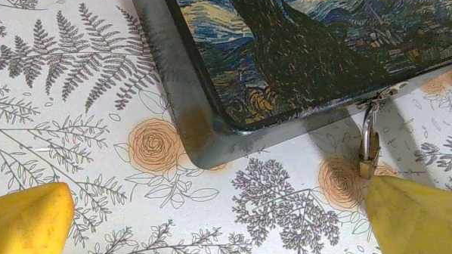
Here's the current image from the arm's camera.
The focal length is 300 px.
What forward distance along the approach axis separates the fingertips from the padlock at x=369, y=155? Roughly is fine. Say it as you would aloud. ten centimetres
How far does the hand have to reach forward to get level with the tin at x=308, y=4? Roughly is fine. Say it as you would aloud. thirteen centimetres
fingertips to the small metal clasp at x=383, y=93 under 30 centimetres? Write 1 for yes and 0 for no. 1
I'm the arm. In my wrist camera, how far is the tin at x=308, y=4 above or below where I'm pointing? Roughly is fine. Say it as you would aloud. up: four centimetres
